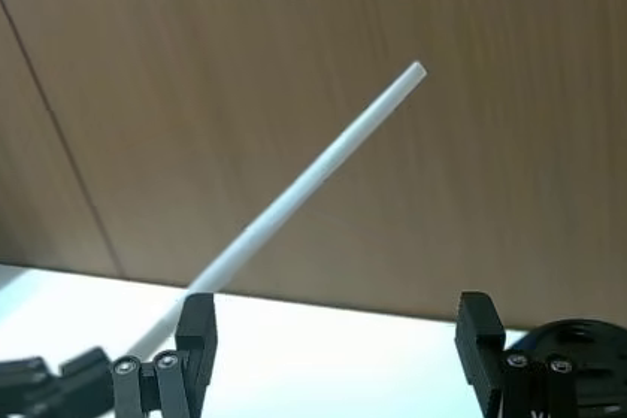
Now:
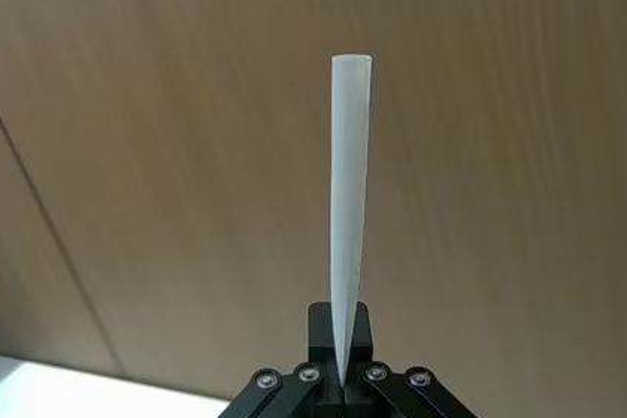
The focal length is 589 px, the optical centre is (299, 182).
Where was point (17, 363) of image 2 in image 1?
[22, 270]
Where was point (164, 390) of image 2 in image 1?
[161, 290]
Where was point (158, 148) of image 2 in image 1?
[164, 46]
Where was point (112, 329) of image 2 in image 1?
[114, 231]
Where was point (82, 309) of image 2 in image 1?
[87, 213]
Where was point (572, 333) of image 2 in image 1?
[528, 209]
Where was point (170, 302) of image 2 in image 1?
[169, 200]
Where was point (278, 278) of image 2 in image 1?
[269, 170]
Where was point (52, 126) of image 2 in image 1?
[66, 28]
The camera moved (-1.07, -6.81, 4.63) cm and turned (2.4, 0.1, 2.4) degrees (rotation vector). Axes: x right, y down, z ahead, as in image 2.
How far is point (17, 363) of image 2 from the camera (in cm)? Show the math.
Match in image 1: (22, 270)
Lens distortion: small
Corrected for the turn = (22, 270) rotated by (-2.4, -0.1, -2.4) degrees = (23, 307)
Parallax in y = 307 - 363 = -56 px
Pixels from centre = 307 - 182 = 125 px
Depth = (focal length * move down - pixels from centre * move ahead) / parallax = (589 * (-6.81) - 125 * 4.63) / (-56) = (-4011.09 - 578.75) / (-56) = -4589.84 / (-56) = 82.0 cm
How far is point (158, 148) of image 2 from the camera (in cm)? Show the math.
Match in image 1: (164, 46)
Lens distortion: small
Corrected for the turn = (164, 46) rotated by (-2.4, -0.1, -2.4) degrees = (159, 77)
Parallax in y = 77 - 148 = -71 px
Pixels from centre = 77 - 182 = -105 px
Depth = (focal length * move down - pixels from centre * move ahead) / parallax = (589 * (-6.81) - (-105) * 4.63) / (-71) = (-4011.09 - (-486.15)) / (-71) = -3524.94 / (-71) = 49.6 cm
